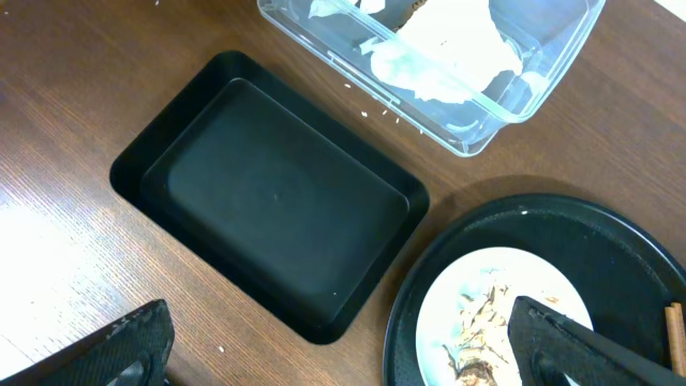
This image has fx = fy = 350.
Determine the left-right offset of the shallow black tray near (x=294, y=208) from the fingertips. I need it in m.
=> 0.053 metres left, roughly.
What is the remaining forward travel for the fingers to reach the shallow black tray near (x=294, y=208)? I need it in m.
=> Approximately 0.258 metres.
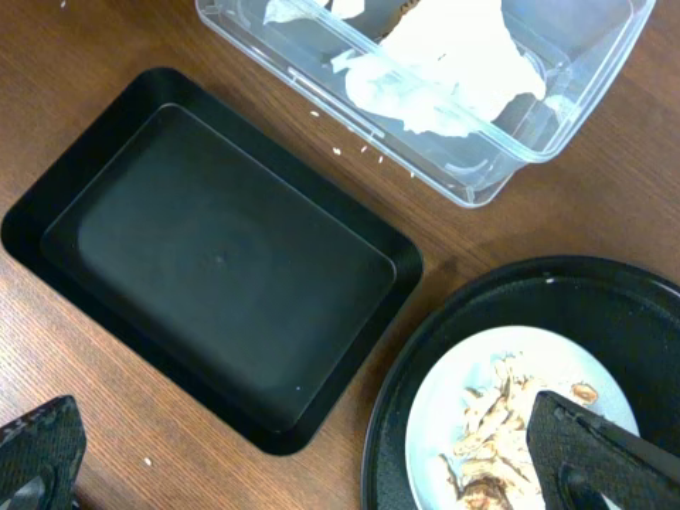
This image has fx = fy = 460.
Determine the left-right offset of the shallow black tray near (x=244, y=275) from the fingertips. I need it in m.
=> 0.053 metres left, roughly.
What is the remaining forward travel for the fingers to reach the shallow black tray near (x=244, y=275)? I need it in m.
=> Approximately 0.258 metres.
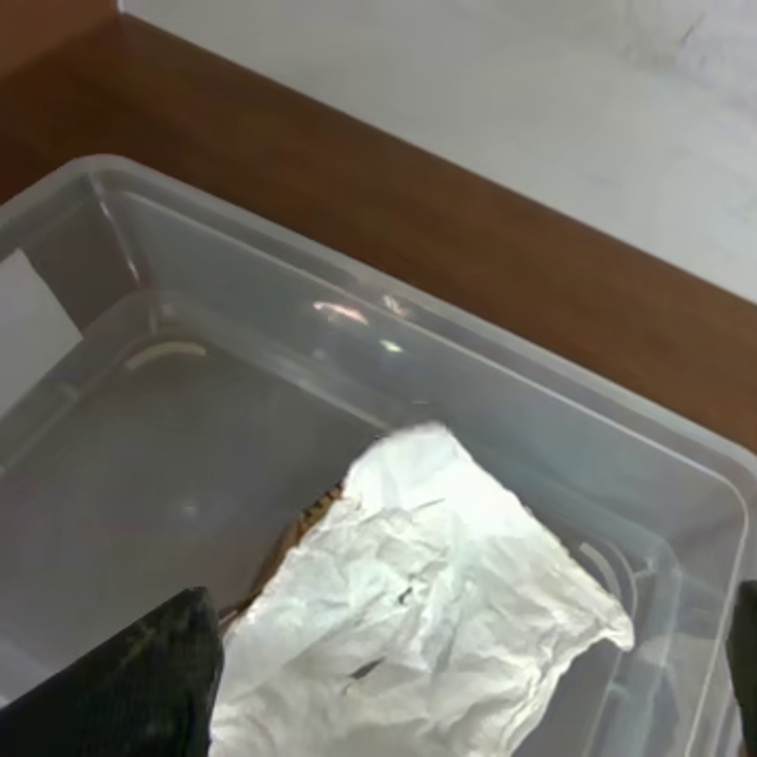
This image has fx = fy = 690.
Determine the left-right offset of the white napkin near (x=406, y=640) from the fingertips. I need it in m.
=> 0.031 metres left, roughly.
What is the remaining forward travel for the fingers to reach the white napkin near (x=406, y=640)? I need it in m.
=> Approximately 0.137 metres.
